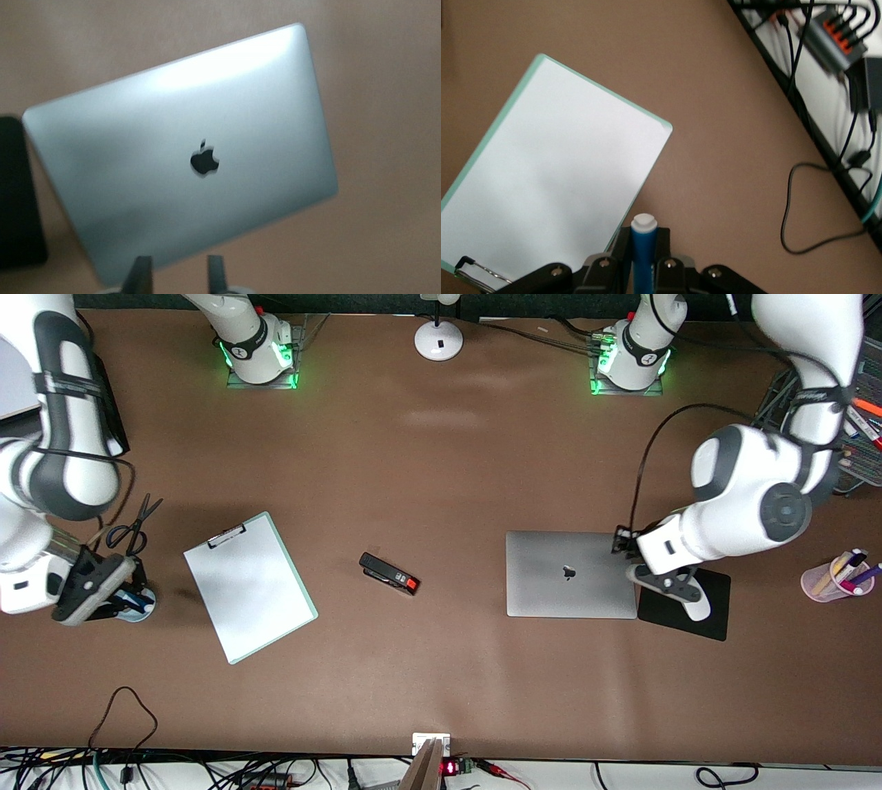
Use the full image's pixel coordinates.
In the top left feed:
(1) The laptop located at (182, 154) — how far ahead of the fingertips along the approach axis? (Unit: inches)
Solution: The laptop located at (182, 154) is 7.3 in ahead.
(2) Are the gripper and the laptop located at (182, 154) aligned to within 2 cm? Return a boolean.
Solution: False
